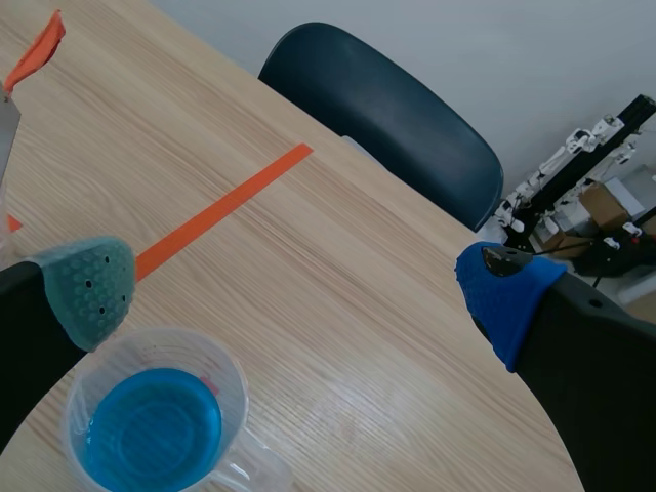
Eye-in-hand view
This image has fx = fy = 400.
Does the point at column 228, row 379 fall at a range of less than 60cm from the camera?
Yes
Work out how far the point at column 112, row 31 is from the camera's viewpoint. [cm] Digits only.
52.9
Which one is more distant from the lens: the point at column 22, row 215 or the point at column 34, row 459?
point at column 22, row 215
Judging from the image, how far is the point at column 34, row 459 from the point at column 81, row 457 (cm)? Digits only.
5.9
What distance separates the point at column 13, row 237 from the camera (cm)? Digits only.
32.0
